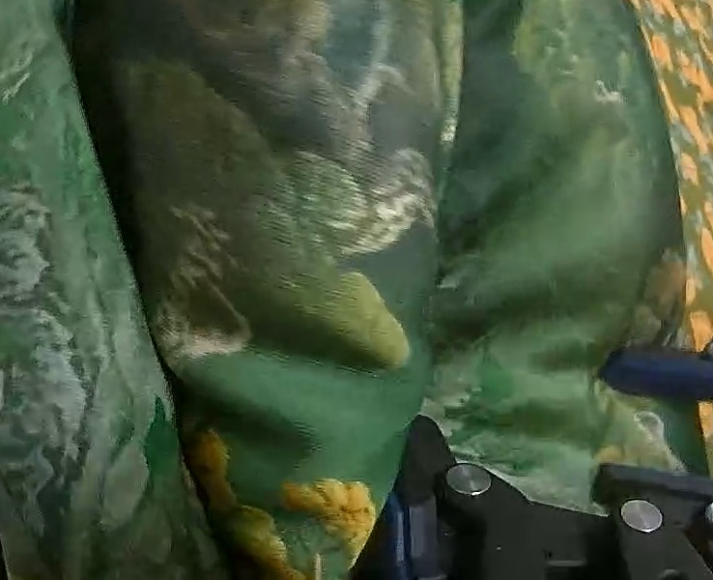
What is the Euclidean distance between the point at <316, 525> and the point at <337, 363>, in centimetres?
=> approximately 2.2 cm
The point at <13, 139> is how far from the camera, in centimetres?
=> approximately 6.7 cm
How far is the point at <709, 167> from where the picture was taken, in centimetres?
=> approximately 47.4 cm
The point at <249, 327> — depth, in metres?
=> approximately 0.074 m
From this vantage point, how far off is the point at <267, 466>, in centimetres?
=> approximately 7.5 cm
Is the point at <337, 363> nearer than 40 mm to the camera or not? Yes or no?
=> no
